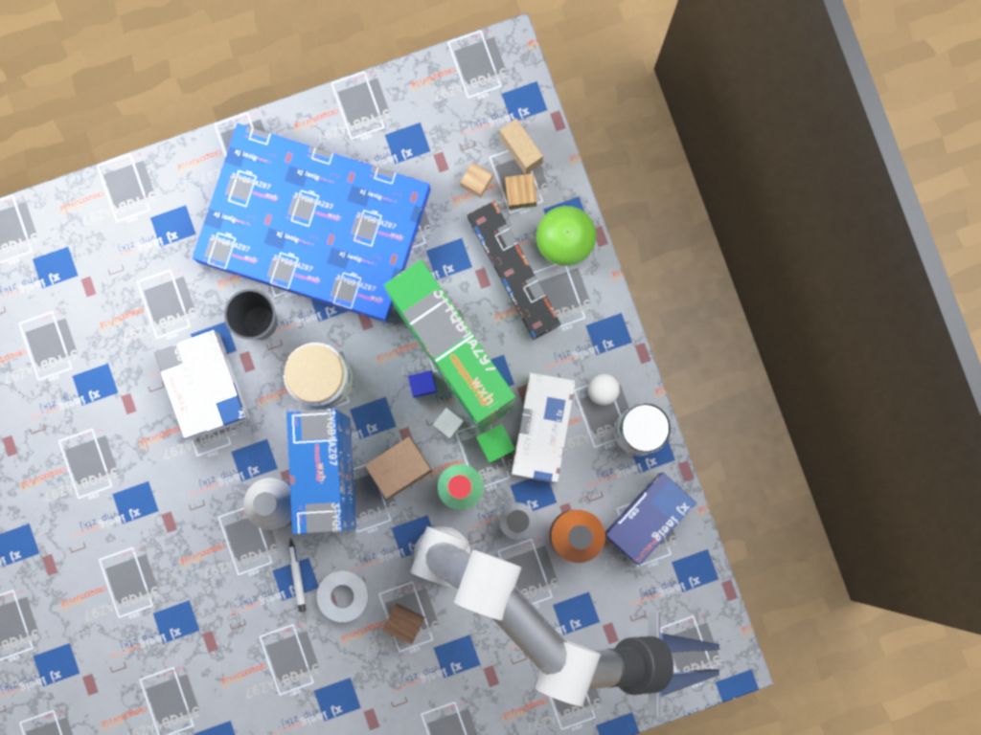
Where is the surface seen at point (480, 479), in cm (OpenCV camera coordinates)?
(-1.3, 14.6, 236.1)

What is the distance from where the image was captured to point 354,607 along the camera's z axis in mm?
2456

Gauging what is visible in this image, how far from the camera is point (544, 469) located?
241.5cm

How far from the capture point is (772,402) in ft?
10.55

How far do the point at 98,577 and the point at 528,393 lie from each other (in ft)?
2.09

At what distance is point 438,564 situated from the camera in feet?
7.33

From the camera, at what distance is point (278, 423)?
8.183 ft

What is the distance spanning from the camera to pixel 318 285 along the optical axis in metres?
2.46

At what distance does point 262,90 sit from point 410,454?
1104mm

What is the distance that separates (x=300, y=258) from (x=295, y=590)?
45.0 cm

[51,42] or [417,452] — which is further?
[51,42]

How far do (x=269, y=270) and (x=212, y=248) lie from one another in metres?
0.08

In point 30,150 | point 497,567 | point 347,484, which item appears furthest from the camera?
point 30,150

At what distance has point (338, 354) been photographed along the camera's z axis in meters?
2.40

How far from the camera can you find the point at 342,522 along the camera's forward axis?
7.428 ft

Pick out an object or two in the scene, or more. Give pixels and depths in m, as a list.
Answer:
- box (650, 518): 2.406 m

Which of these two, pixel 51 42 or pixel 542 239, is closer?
pixel 542 239

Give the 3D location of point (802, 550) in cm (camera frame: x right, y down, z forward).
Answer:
(54.7, 32.2, 319.7)
